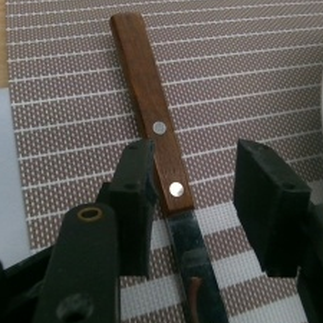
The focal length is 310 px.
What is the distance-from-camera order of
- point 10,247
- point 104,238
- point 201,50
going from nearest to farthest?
point 104,238 → point 10,247 → point 201,50

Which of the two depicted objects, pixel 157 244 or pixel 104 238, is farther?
pixel 157 244

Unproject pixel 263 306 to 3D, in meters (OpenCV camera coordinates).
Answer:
(0.043, 0.062, 0.132)

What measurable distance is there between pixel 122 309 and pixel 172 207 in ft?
0.147

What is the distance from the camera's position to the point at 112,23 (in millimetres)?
155

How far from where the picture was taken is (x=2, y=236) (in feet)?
0.407

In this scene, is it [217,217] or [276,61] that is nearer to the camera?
[217,217]

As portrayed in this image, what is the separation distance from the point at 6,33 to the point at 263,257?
0.562ft

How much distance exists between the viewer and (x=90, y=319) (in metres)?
0.046

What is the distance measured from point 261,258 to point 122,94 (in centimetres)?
10.3

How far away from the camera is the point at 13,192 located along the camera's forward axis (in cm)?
13.0

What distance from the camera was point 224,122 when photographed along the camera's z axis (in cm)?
15.7

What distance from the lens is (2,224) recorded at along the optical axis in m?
0.125

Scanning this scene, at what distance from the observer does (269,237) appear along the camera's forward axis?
0.079 metres

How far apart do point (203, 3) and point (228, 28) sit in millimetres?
23

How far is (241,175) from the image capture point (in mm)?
98

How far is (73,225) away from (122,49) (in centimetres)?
10.8

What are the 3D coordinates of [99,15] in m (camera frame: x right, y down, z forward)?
(-0.034, -0.081, 0.172)

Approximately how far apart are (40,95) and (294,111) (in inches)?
5.10

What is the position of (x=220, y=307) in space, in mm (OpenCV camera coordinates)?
(23, 58, 123)

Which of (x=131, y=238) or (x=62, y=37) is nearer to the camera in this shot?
(x=131, y=238)

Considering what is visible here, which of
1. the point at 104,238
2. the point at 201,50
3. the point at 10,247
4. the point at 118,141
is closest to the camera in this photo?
the point at 104,238

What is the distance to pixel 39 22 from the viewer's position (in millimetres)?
166
